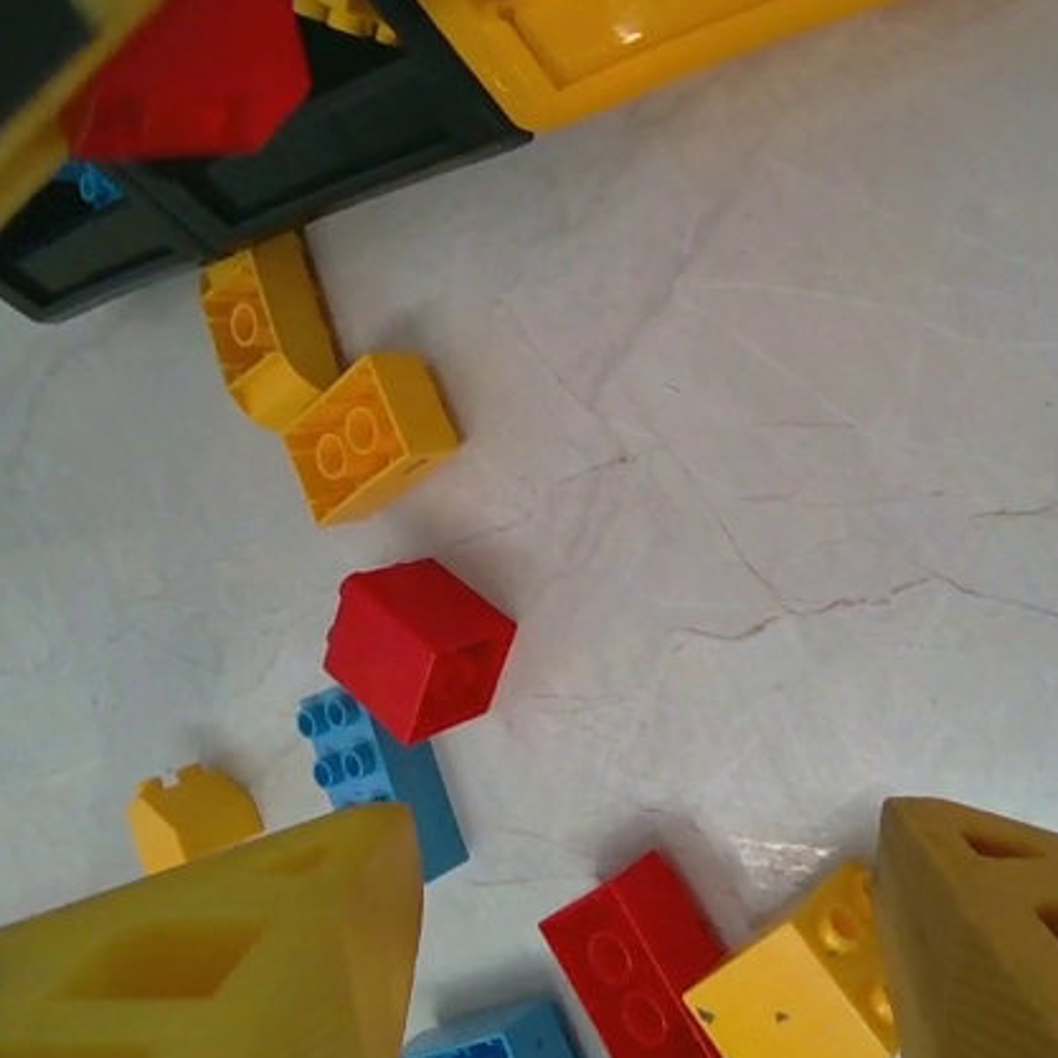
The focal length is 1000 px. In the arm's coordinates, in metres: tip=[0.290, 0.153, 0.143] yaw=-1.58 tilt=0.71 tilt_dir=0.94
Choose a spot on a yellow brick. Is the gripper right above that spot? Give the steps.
Yellow brick: at (795, 1011)
Spot straight below the gripper: (1014, 612)
Error right in the picture: about -0.034 m
Error up in the picture: about -0.082 m
Picture right, in the arm's axes = (cos(yaw), sin(yaw)) = (cos(-1.58), sin(-1.58)) = (-0.009, -1.000)
Picture up, in the arm's axes = (-sin(yaw), cos(yaw)) = (1.000, -0.009)
Move = error right * picture right + error up * picture up = -0.034 * (-0.009, -1.000) + (-0.082) * (1.000, -0.009) = (-0.082, 0.035) m
Target = tip + move = (0.290, 0.153) + (-0.082, 0.035) = (0.208, 0.188) m
Length of the move = sqrt((-0.082)^2 + 0.035^2) = 0.089 m
Lined up (within 0.02 m)? 0.089 >= 0.02, so no
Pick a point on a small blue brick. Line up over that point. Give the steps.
Small blue brick: at (518, 1046)
Spot straight below the gripper: (1014, 612)
Error right in the picture: about -0.124 m
Error up in the picture: about -0.131 m
Picture right, in the arm's axes = (cos(yaw), sin(yaw)) = (cos(-1.58), sin(-1.58)) = (-0.009, -1.000)
Picture up, in the arm's axes = (-sin(yaw), cos(yaw)) = (1.000, -0.009)
Move = error right * picture right + error up * picture up = -0.124 * (-0.009, -1.000) + (-0.131) * (1.000, -0.009) = (-0.130, 0.125) m
Target = tip + move = (0.290, 0.153) + (-0.130, 0.125) = (0.160, 0.278) m
Length of the move = sqrt((-0.130)^2 + 0.125^2) = 0.180 m
Lined up to begin with (within 0.02 m)? 0.180 >= 0.02, so no
